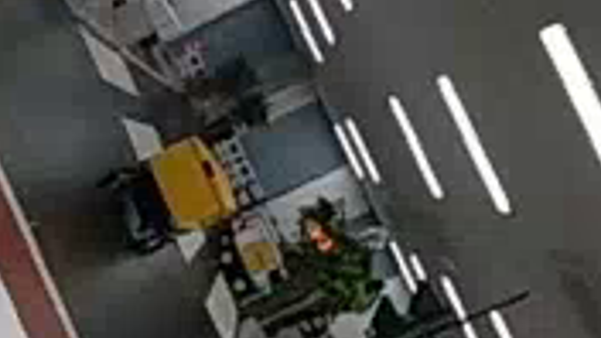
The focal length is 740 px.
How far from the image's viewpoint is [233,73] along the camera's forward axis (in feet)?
37.084

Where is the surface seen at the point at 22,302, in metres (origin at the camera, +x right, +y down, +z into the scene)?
(-1.074, 0.518, 2.725)

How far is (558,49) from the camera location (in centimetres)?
422.6

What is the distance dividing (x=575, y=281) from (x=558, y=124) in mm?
1543

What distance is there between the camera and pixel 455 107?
6.720 meters

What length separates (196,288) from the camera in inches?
270.47

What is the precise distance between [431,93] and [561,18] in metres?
3.251

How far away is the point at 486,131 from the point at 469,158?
0.789 m

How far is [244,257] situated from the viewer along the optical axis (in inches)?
361.75

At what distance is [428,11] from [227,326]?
360.1 centimetres

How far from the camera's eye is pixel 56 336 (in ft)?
9.610

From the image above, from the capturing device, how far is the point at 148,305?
4716 mm

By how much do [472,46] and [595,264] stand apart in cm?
168.8

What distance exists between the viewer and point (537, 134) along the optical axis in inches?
205.75

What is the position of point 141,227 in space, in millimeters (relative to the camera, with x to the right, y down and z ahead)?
(-1099, 401, 5005)

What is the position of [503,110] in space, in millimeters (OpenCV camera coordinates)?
(1392, -413, 5644)

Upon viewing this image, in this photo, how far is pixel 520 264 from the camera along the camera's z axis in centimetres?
719.8
